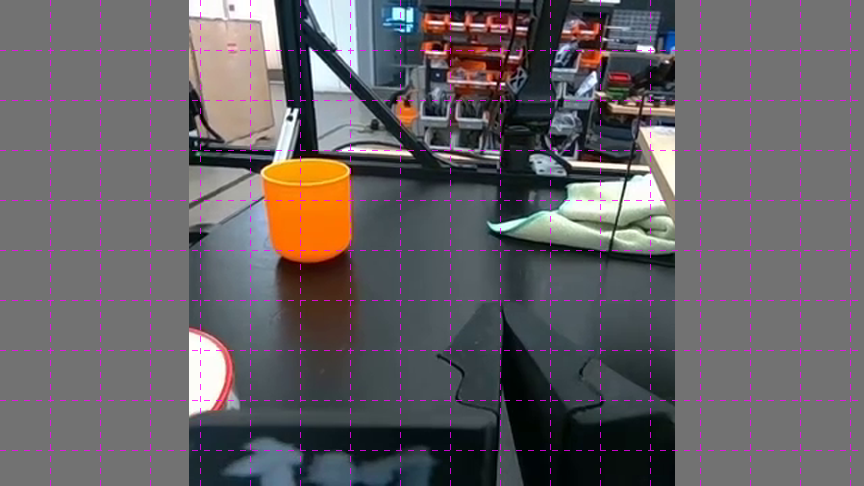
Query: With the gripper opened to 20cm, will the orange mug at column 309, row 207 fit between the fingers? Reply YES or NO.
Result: YES
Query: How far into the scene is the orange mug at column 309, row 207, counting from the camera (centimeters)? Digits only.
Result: 41.7
